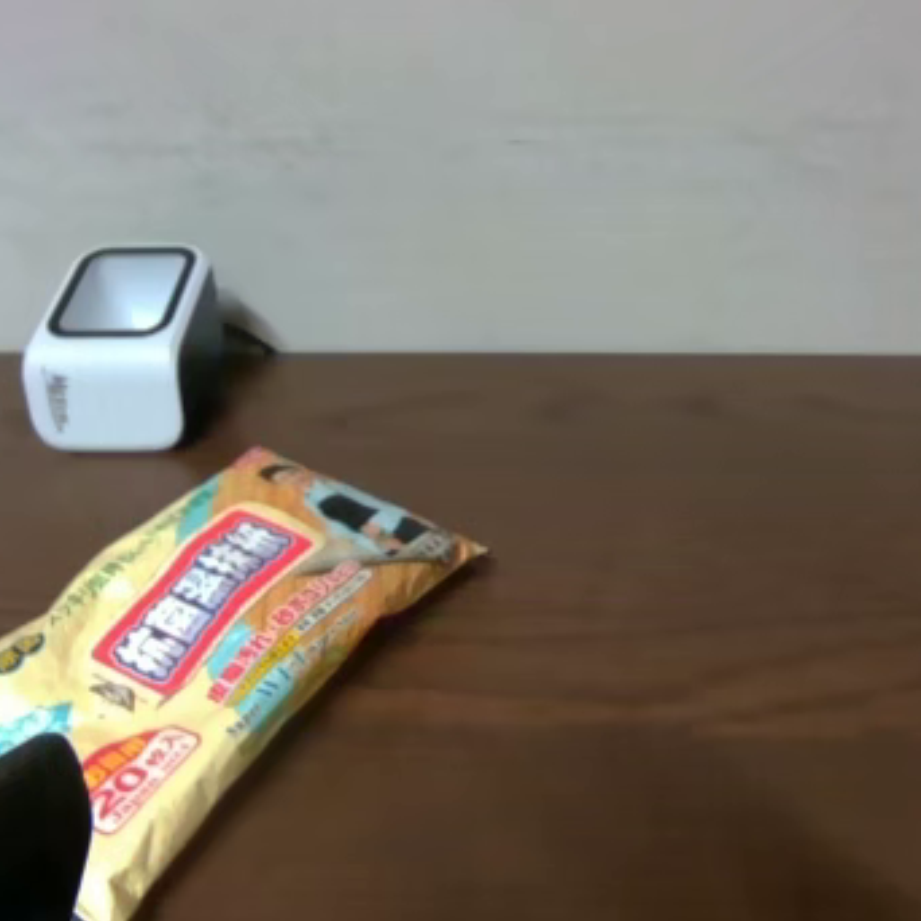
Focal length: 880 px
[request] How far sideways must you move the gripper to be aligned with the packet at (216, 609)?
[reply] 10.7 cm to the left.
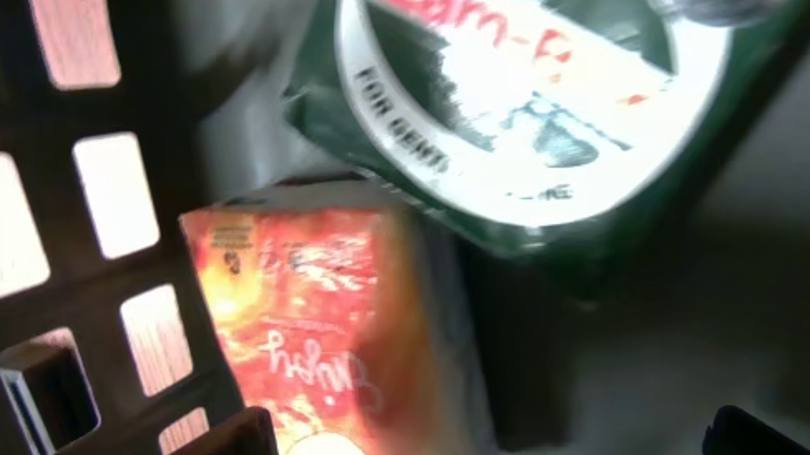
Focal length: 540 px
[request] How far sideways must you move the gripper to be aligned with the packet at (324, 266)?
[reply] 2.8 cm to the left.
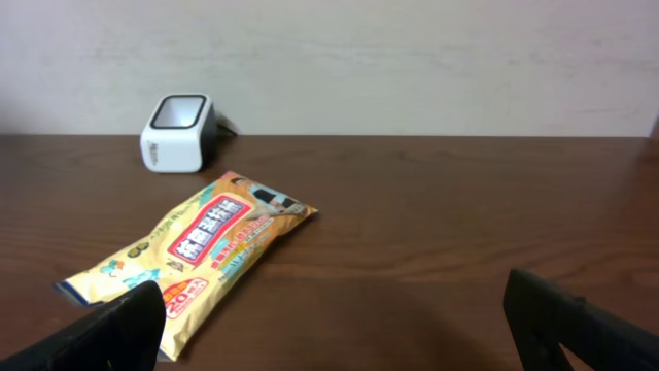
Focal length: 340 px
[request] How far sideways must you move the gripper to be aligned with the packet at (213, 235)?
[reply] 10.7 cm to the left.
